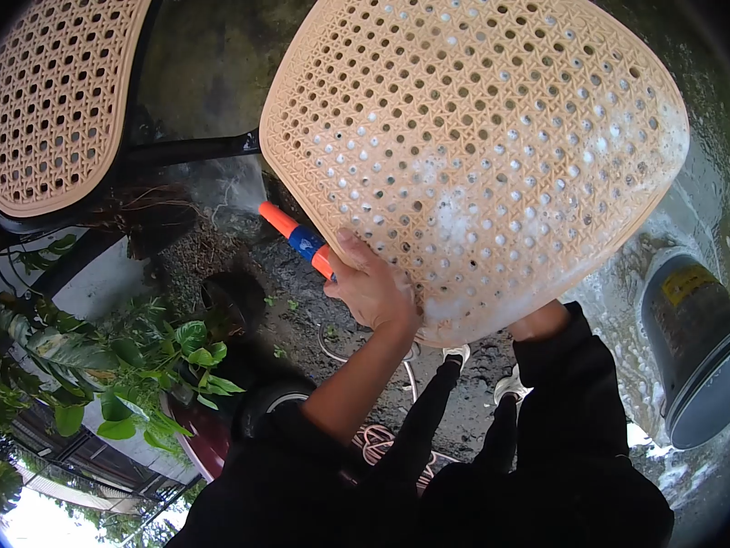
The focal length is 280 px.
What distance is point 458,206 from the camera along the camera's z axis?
9.10 inches

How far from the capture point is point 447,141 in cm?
21.7

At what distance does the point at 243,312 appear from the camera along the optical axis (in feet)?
3.783

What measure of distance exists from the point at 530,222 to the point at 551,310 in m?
0.118

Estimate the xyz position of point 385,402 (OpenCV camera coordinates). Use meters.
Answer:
(0.103, 0.626, 1.276)

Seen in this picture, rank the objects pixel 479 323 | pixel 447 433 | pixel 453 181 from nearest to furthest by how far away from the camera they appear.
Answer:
pixel 453 181 → pixel 479 323 → pixel 447 433

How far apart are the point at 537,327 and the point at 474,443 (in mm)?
1162

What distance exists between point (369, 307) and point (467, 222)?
11.9 centimetres

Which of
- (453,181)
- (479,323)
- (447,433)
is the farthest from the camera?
(447,433)

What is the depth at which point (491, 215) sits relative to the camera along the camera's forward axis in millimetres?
220

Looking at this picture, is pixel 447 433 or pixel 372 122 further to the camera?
pixel 447 433

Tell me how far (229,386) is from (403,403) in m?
0.793

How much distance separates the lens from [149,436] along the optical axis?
76.7cm

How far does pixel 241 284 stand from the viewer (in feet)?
3.690

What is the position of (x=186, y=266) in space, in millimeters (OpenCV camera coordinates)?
(-1250, -66, 1687)

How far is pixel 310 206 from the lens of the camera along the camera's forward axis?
0.296m

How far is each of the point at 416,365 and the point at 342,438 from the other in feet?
2.949

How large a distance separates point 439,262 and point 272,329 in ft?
4.383

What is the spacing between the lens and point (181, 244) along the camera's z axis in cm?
155.2

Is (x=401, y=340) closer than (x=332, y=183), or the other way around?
(x=401, y=340)

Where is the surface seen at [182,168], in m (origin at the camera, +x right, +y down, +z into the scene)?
(-0.743, -0.448, 0.917)

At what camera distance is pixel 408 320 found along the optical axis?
0.248 meters
